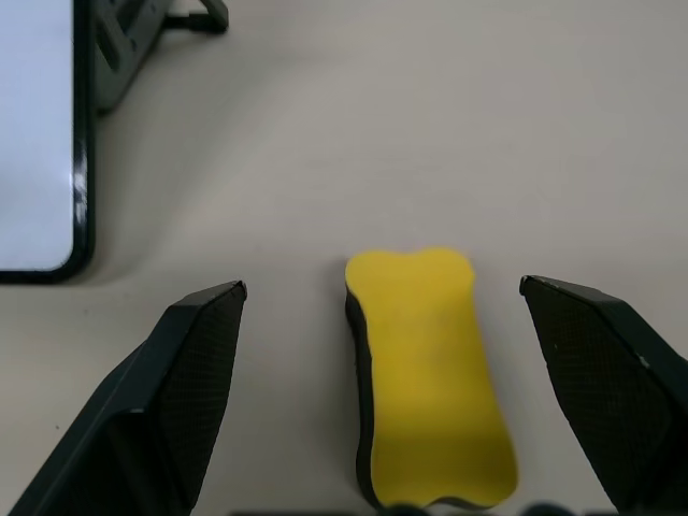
Please estimate how far the surface at (421, 275) lies from the yellow eraser located at (429, 375). [cm] Answer: About 3.0 centimetres
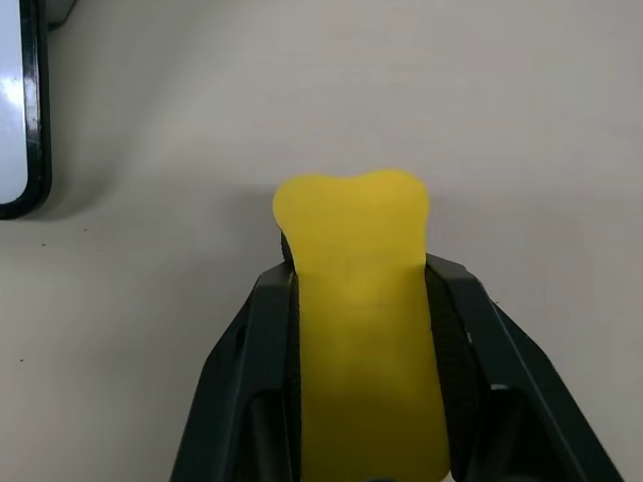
Please estimate how far the yellow eraser located at (355, 223) lies from the surface at (17, 54). [cm] Answer: About 8.6 centimetres
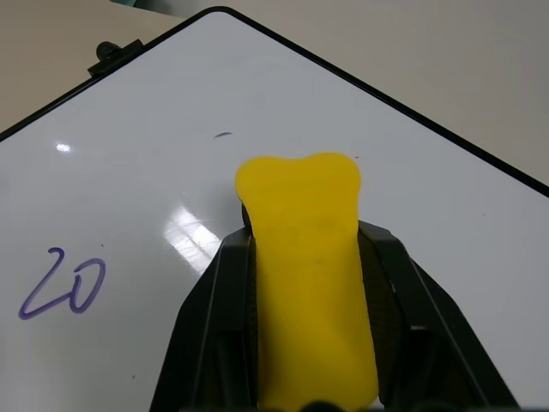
Please estimate how far the yellow eraser located at (308, 257) lies from the surface at (255, 232). [cm] Answer: About 1.6 centimetres
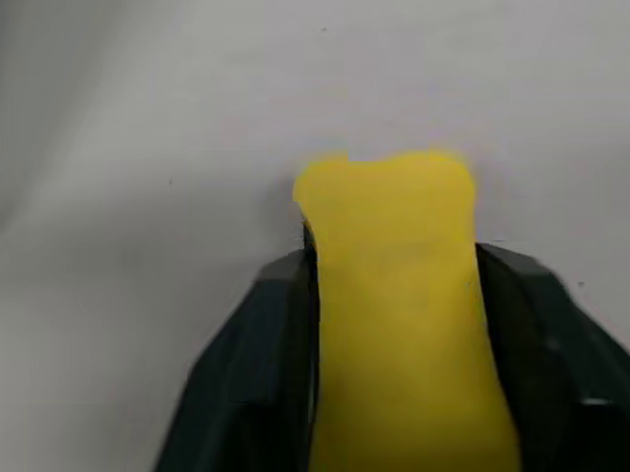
Please estimate how far the yellow eraser located at (403, 336) lies from the surface at (307, 449). [cm] Answer: About 2.4 centimetres
